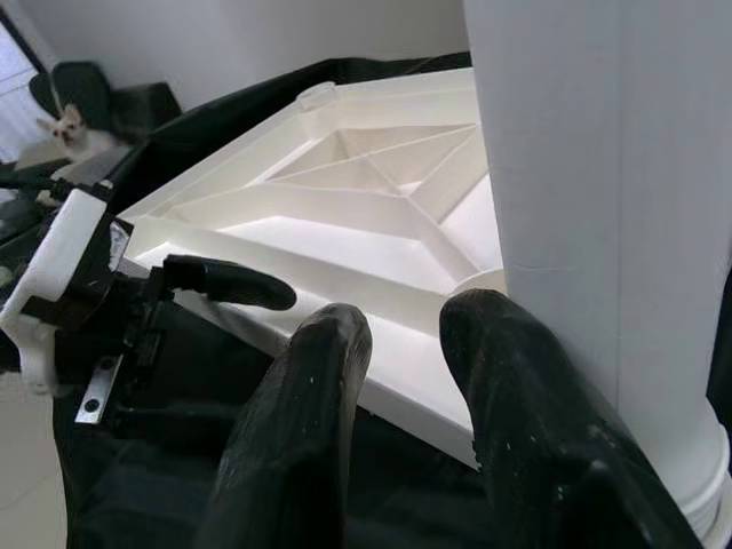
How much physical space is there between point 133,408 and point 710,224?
23.1cm

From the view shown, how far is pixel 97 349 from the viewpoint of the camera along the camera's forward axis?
215 mm

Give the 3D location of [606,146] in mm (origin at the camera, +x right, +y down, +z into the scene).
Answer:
(34, -17, 65)

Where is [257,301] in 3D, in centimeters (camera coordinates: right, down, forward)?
(-6.0, 1.8, 25.7)

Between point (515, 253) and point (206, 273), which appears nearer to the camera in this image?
point (515, 253)

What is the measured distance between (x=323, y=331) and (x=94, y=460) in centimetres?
22.8

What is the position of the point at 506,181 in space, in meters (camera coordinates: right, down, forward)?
(0.024, -0.015, 0.079)

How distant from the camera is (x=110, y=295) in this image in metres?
0.227

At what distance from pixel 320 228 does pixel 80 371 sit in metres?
0.185

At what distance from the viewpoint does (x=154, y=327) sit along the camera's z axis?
9.28 inches

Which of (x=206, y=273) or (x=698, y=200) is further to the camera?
(x=206, y=273)

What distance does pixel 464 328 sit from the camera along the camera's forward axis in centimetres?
8.2

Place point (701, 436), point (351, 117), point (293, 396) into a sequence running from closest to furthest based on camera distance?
point (293, 396) → point (701, 436) → point (351, 117)

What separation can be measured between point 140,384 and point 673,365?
227mm

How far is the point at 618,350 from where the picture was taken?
0.268ft

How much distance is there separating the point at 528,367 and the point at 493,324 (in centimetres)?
1.1

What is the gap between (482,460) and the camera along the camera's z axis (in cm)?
7.4

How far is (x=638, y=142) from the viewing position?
0.209 ft

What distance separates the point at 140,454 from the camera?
0.236 metres

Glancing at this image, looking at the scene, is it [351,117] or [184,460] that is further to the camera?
[351,117]

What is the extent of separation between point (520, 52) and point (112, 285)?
0.224 m

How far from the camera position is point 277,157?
490mm

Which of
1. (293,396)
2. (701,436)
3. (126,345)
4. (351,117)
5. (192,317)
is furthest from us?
(351,117)
